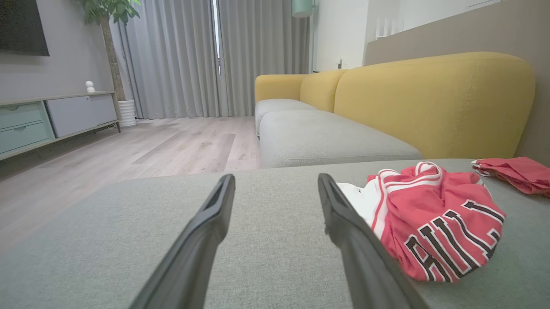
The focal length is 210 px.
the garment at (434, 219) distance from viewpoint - 21 centimetres
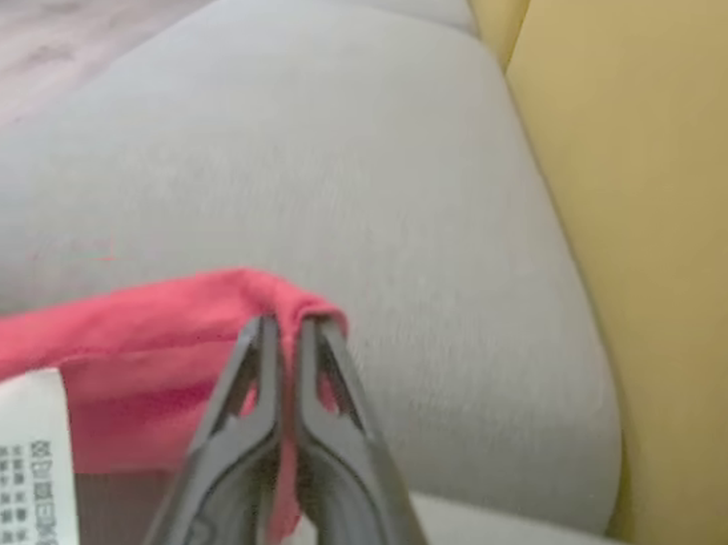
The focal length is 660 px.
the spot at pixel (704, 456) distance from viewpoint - 42 centimetres
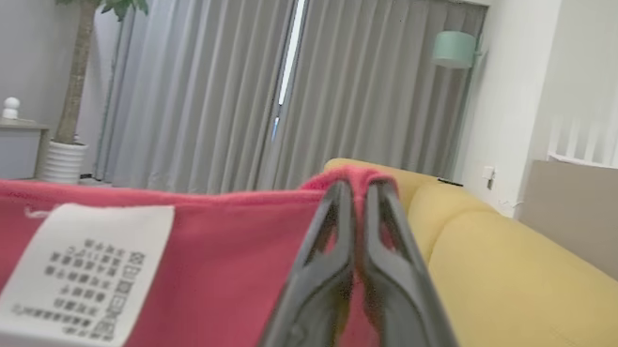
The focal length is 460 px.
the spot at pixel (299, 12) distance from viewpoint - 364 centimetres
